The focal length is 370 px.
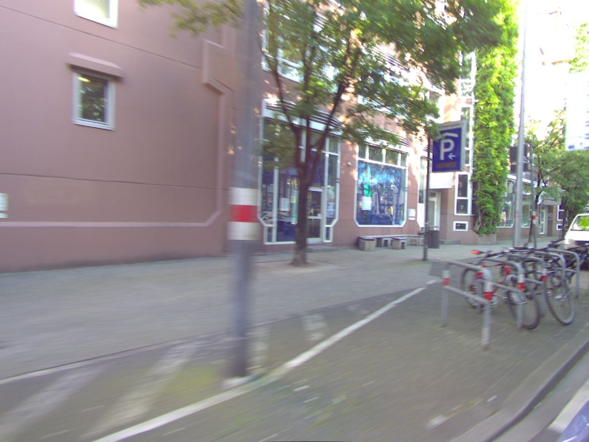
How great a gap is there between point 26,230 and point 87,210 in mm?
1320

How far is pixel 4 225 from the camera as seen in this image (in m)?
8.26

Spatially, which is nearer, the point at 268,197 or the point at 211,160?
the point at 211,160

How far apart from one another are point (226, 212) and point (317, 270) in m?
4.01

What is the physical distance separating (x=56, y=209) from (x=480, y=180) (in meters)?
18.9

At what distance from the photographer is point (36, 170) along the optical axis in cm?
868

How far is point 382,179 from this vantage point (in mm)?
17227

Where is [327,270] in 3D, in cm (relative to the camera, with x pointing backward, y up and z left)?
(-924, -121, -84)

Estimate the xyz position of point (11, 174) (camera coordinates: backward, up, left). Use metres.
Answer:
(-8.41, 0.99, 6.30)

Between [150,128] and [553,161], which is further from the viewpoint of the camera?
[553,161]

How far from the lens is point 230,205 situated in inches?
466

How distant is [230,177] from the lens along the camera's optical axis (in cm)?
1180

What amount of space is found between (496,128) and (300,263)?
50.7 feet

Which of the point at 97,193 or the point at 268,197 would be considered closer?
the point at 97,193

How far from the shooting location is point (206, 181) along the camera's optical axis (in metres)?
11.4

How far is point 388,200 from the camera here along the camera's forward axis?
17.7m

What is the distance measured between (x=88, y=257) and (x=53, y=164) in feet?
7.44

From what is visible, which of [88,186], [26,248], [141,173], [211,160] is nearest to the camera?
[26,248]

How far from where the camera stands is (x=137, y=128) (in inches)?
395

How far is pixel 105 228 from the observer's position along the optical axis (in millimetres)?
9549

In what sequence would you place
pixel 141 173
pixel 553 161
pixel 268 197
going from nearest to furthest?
1. pixel 141 173
2. pixel 268 197
3. pixel 553 161

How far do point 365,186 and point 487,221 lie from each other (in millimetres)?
8513

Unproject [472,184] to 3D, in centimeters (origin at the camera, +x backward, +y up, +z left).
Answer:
(-1955, 192, -974)
